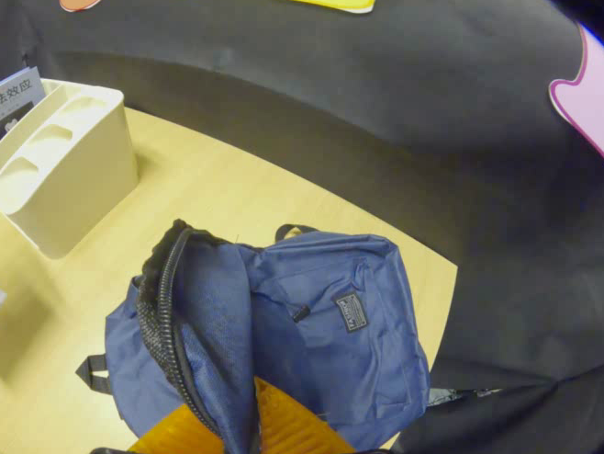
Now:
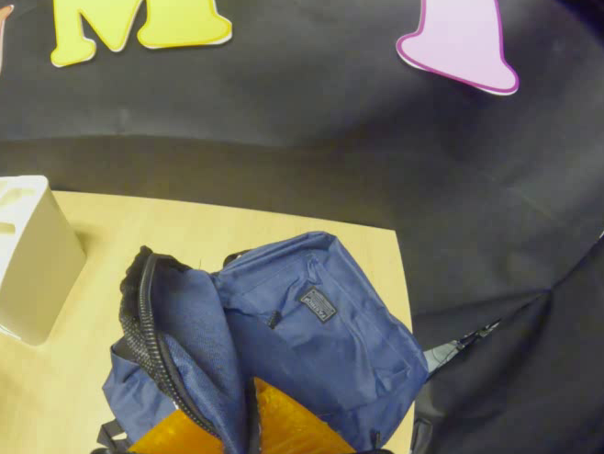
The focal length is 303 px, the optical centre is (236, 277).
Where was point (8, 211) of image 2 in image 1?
[71, 118]
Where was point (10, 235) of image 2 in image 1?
[65, 141]
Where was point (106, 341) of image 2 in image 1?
[122, 275]
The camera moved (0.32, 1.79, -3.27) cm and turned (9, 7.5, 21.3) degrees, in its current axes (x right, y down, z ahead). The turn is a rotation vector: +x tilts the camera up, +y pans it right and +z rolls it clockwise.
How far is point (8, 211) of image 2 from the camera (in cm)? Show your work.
In image 1: (71, 118)
Lens distortion: too large to triangulate
Depth by eye ~ 33.4 cm
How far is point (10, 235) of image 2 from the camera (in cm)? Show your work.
In image 1: (65, 141)
Lens distortion: too large to triangulate
Depth by eye ~ 32.8 cm
